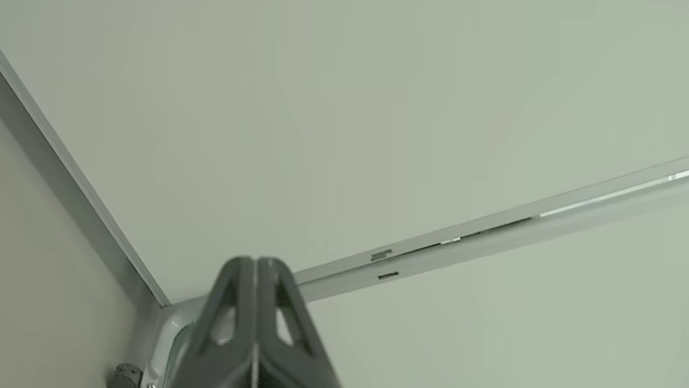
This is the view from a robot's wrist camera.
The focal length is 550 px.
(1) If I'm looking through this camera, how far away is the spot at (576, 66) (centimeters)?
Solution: 83.9 cm
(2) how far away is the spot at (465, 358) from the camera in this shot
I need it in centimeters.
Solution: 113.1 cm
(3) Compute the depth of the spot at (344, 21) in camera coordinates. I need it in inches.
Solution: 30.3 in
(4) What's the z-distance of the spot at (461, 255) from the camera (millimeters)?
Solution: 998 mm
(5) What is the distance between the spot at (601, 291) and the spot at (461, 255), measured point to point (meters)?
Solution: 0.275 m
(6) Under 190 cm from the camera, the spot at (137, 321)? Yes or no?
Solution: yes
